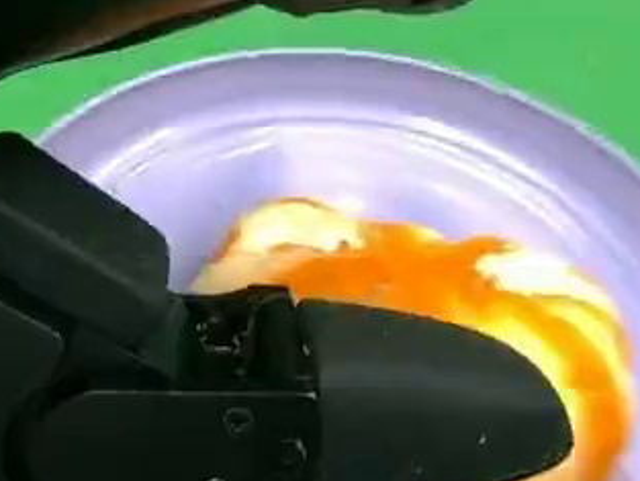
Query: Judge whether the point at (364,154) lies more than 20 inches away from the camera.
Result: No
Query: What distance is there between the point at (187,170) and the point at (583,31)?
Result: Roughly 233 millimetres
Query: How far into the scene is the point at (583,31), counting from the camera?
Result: Roughly 384 millimetres
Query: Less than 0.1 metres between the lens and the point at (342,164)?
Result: No
